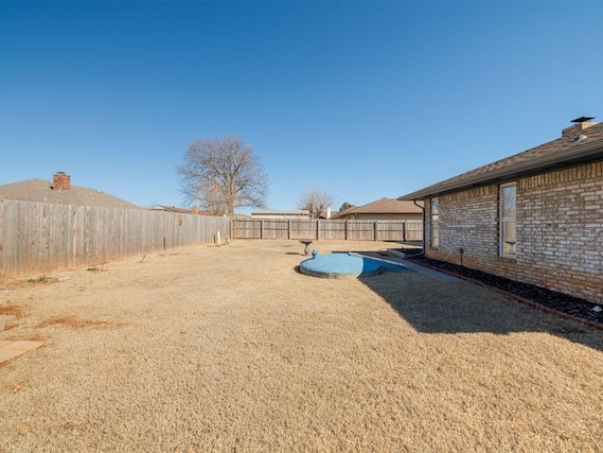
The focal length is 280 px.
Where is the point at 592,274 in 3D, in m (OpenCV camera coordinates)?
(4.93, 0.81, 4.54)

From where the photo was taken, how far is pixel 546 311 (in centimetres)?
437

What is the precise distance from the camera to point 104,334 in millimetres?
3736

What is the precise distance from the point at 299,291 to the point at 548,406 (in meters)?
4.44

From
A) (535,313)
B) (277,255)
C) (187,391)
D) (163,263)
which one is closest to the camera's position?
(187,391)

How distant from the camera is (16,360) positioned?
3.03 m

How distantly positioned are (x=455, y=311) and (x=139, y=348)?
4.64 m

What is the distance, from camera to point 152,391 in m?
2.41

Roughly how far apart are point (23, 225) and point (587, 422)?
1079cm

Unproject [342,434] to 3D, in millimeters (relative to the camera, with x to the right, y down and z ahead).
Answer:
(287, 1430, 1889)

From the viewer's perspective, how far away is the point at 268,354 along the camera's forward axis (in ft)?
10.2

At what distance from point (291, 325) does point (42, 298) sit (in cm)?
516

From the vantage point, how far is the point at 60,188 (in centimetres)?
1831

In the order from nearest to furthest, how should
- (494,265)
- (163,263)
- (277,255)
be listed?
1. (494,265)
2. (163,263)
3. (277,255)

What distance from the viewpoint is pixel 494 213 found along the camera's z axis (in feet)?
23.6

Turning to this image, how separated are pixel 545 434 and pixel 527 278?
536 cm

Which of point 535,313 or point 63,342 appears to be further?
point 535,313

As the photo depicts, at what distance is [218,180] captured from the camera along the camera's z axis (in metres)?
31.5

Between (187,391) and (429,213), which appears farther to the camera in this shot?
(429,213)

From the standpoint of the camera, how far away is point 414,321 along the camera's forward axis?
13.3 ft

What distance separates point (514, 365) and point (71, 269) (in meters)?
10.8

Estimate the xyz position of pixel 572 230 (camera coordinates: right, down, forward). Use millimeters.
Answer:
(4961, 77, 4917)

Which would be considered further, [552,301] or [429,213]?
[429,213]
